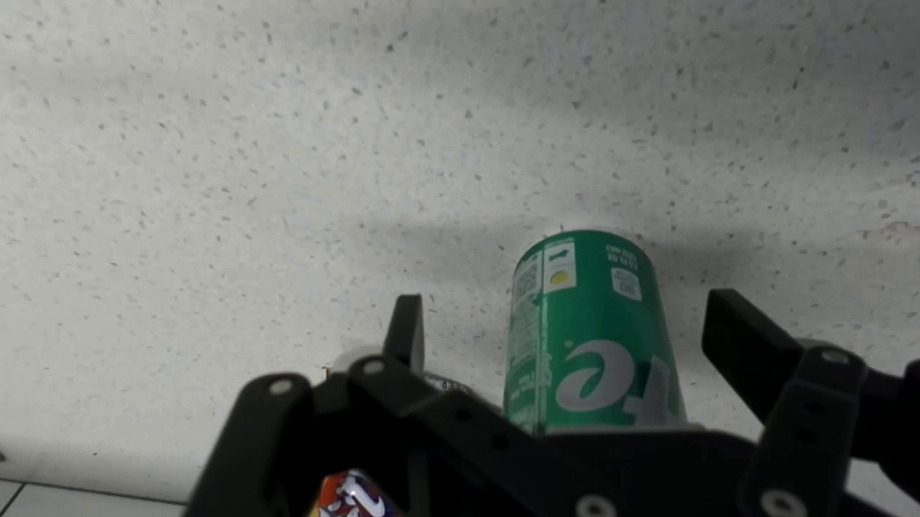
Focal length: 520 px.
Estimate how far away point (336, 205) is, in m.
0.21
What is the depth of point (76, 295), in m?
0.27
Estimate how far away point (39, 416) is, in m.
0.37
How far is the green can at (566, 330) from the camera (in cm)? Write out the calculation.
Physical size ≈ 5.5 cm
Edges: (507, 334), (666, 326)
Apparent size = √((666 - 507)² + (334 - 326)²) = 159 px
Depth = focal length × physical size / apparent size = 520 × 5.5 / 159 = 18.0 cm
